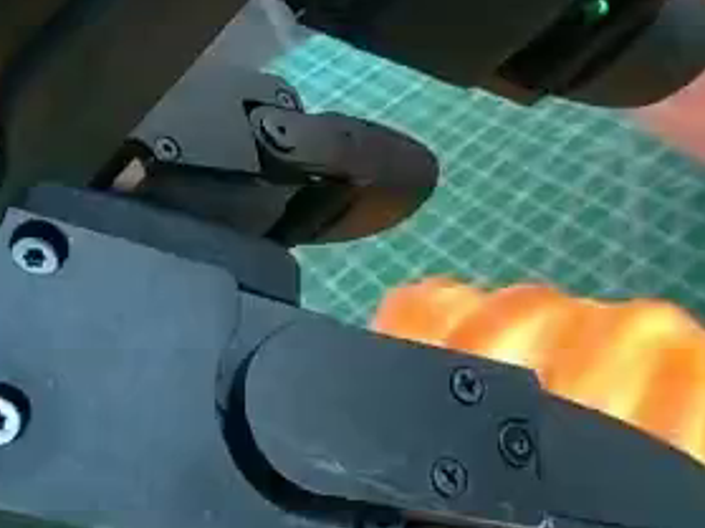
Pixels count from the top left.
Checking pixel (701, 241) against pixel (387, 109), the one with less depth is pixel (701, 241).
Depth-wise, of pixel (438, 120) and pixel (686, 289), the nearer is pixel (686, 289).
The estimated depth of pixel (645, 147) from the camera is 27.7 cm.
